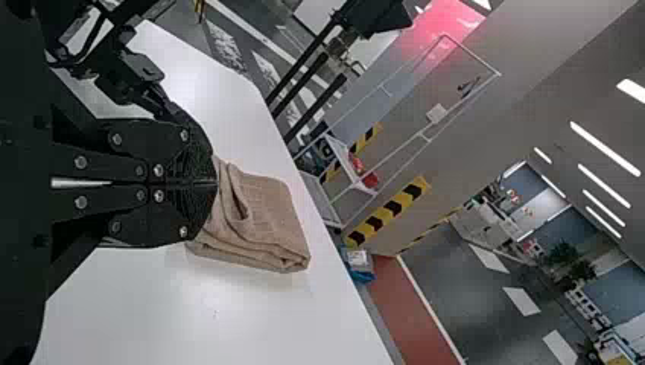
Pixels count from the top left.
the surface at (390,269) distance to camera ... 2.94 m
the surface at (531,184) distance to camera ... 9.94 m
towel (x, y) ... (265,218)
